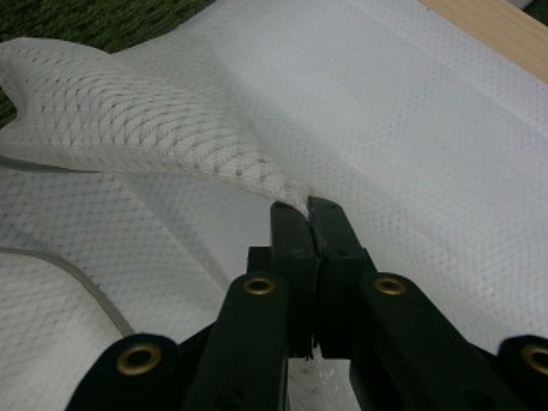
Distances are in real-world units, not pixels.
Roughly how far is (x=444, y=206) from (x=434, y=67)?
132 mm

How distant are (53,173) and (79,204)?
0.106 ft

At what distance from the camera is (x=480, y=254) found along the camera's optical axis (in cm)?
26.1

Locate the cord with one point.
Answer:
[19, 252]

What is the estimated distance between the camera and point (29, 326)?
22.3cm

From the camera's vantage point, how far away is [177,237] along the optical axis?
0.817ft

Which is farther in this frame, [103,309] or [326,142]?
[326,142]

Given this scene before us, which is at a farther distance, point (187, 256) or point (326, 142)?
point (326, 142)

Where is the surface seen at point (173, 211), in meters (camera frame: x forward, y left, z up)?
(0.255, 0.068, -0.004)

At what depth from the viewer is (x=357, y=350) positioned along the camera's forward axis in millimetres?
77

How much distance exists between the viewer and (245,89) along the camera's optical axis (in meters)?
0.299

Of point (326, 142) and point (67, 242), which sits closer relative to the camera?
point (67, 242)

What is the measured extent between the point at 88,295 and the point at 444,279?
9.15 inches

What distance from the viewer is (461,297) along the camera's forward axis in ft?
0.813

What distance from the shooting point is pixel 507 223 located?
27.2 centimetres

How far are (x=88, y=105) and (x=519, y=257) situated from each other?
286 mm

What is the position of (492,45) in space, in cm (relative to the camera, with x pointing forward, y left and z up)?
(36.0, -21.2, 15.6)

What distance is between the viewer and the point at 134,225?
250 millimetres
